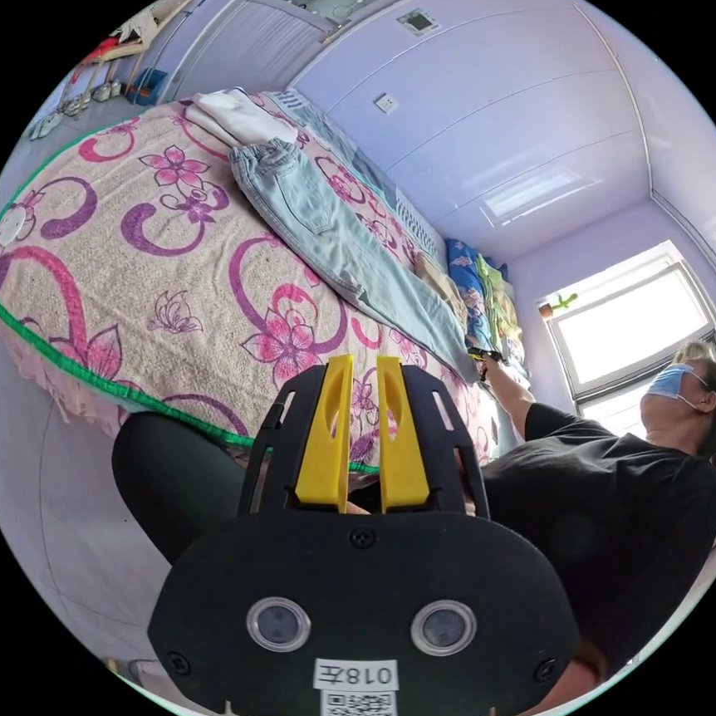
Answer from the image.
1. Range to the spot at 358,162? Reply in plain English.
The depth is 1028 mm.
2. The spot at 327,220 to the spot at 358,162, how far? Reply in plain English.
882 mm
3. Tell me how far into the scene the spot at 280,483 sits, measured from the camera. Reply in plain English.
I'd say 65 mm.
4. quick q: the spot at 457,320 farther from cam than the spot at 232,224? Answer yes or no.
Yes
5. The spot at 327,220 — depth? Reply in plain English.
Looks like 541 mm.
6. What's the depth to the spot at 203,208? Reply in plain English.
Somewhere near 302 mm.
